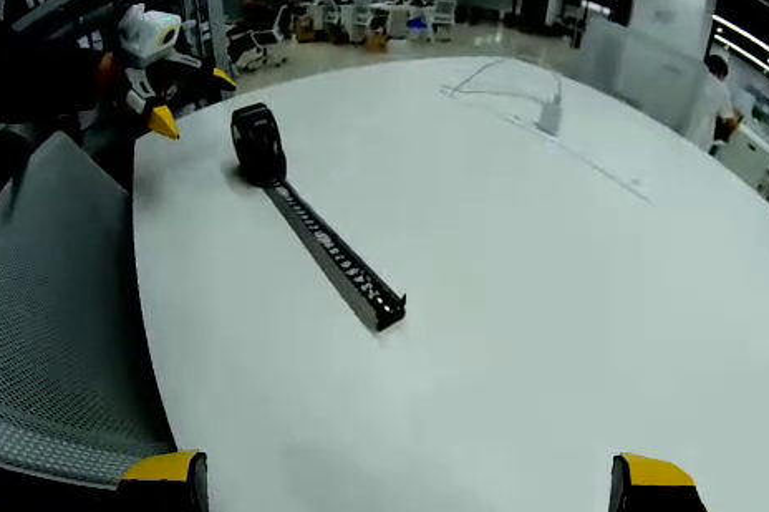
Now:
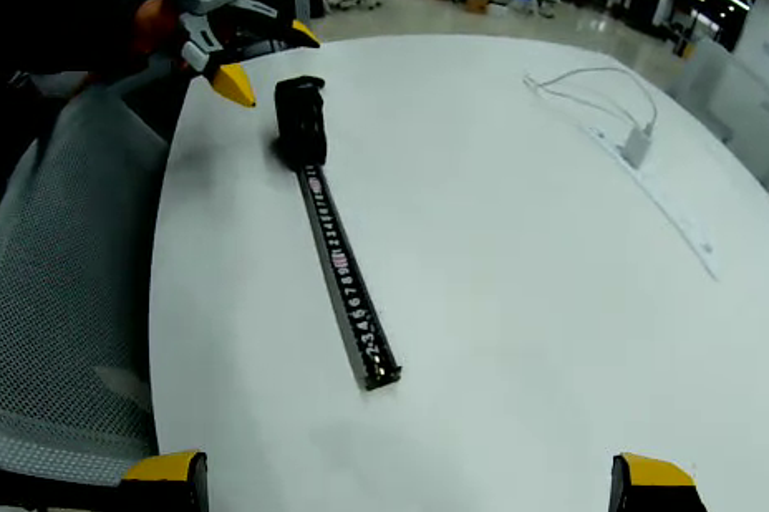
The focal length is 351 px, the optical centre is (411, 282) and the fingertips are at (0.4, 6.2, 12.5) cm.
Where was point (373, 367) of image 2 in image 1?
[379, 306]
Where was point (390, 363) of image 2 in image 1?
[393, 299]
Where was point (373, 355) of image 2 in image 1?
[376, 298]
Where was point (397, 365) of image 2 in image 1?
[400, 298]
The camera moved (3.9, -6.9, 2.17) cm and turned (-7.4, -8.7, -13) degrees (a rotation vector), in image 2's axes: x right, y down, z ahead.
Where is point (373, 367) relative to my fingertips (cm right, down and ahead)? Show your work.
In image 1: (379, 306)
Lens distortion: small
With the camera's turn undone = (379, 306) rotated by (7.4, 8.7, 13) degrees = (433, 259)
Shift in y = 259 − 367 = -108 px
Pixels from centre = 259 − 282 = -23 px
Depth = (focal length × move down − pixels from centre × move ahead) / shift = (351 × (-6.9) − (-23) × 2.17) / (-108) = (-2421.9 − (-49.91)) / (-108) = -2371.99 / (-108) = 22.0 cm
Right of the camera = (x − centre x) × depth / focal length = (373 − 411) × 22.0 / 351 = -2.4 cm
Down from the camera = (y − centre y) × depth / focal length = (367 − 282) × 22.0 / 351 = 5.3 cm
From the fingertips = (right, down, depth) − fingertips = (-2.4, 5.3, 22.0) − (0.4, 6.2, 12.5) = (-2.8, -0.9, 9.5) cm
Is that point where the fingertips would close? no
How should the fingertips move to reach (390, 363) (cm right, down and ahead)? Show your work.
In image 1: (393, 299)
Lens distortion: small
With the camera's turn undone = (393, 299) rotated by (7.4, 8.7, 13) degrees = (448, 255)
Shift in y = 255 − 363 = -108 px
Pixels from centre = 255 − 282 = -27 px
Depth = (focal length × move down − pixels from centre × move ahead) / shift = (351 × (-6.9) − (-27) × 2.17) / (-108) = (-2421.9 − (-58.59)) / (-108) = -2363.31 / (-108) = 21.9 cm
Right of the camera = (x − centre x) × depth / focal length = (390 − 411) × 21.9 / 351 = -1.3 cm
Down from the camera = (y − centre y) × depth / focal length = (363 − 282) × 21.9 / 351 = 5.1 cm
From the fingertips = (right, down, depth) − fingertips = (-1.3, 5.1, 21.9) − (0.4, 6.2, 12.5) = (-1.7, -1.1, 9.4) cm
Is that point where the fingertips would close? no
